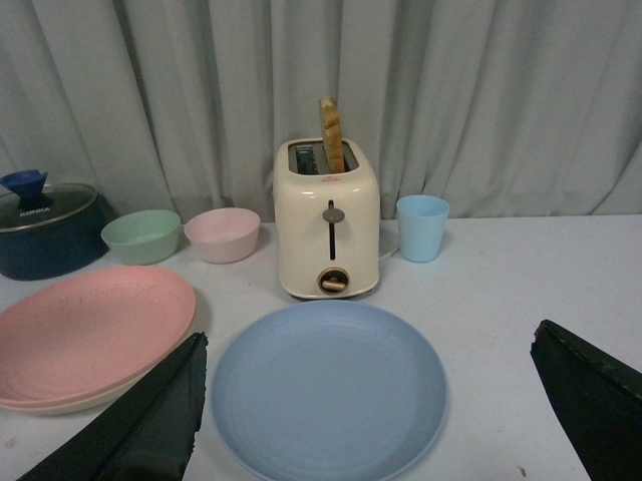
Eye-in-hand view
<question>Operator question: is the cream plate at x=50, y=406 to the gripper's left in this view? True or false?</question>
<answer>true</answer>
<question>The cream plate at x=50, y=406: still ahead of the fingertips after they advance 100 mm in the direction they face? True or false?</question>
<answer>true</answer>
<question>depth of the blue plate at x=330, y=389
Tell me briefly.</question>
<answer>About 393 mm.</answer>
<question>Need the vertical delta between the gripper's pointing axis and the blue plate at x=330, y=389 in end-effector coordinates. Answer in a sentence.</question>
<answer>Move 250 mm down.</answer>
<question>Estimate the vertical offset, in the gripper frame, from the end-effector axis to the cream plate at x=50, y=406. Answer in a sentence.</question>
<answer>That's 234 mm down, gripper frame.</answer>
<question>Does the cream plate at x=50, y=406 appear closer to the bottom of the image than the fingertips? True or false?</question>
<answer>True.</answer>
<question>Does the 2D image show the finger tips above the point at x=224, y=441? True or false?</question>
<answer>True.</answer>
